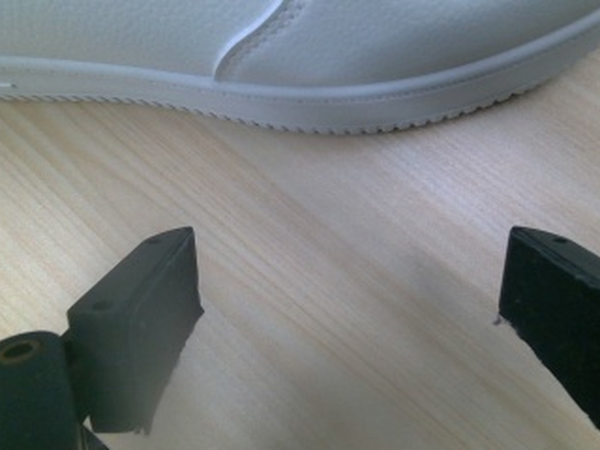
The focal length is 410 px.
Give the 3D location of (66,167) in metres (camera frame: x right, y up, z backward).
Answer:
(-0.087, 0.021, -0.155)

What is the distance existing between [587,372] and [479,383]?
6.8 centimetres

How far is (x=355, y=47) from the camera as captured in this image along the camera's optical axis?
0.324ft

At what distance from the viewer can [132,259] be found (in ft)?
0.28

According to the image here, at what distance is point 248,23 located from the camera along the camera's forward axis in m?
0.09

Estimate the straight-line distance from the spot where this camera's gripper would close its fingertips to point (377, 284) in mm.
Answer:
33

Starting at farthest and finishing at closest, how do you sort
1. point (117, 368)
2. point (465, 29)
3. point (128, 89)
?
point (128, 89), point (465, 29), point (117, 368)

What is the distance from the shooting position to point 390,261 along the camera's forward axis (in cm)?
13.8

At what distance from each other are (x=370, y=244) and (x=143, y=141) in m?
0.09

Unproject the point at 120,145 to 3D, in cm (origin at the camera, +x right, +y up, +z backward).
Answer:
(-6.6, 3.0, -15.3)

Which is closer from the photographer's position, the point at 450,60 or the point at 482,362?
the point at 450,60

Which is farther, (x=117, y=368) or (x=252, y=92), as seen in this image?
(x=252, y=92)

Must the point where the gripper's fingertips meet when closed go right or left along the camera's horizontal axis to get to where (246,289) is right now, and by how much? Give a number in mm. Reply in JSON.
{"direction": "left", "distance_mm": 31}

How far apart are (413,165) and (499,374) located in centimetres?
7.5

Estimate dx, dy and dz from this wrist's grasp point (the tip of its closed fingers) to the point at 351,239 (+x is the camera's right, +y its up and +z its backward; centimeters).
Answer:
(0.5, 0.2, -2.8)

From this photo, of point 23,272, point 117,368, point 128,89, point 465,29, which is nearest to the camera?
point 117,368

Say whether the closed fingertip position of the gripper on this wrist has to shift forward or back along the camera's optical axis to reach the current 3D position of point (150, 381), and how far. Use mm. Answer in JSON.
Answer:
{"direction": "back", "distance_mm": 37}

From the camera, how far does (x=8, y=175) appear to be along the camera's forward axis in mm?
157

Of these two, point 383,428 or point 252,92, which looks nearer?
point 252,92

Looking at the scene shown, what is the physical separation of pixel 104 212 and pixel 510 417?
0.519 feet

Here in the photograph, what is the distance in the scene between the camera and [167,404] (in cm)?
14.4

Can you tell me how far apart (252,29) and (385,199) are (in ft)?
0.23

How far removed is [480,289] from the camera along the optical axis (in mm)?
134

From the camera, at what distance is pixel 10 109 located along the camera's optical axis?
15.9cm

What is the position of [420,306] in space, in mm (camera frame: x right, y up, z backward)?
(41, -27, -136)

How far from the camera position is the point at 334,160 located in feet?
0.47

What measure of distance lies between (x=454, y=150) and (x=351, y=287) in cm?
5.9
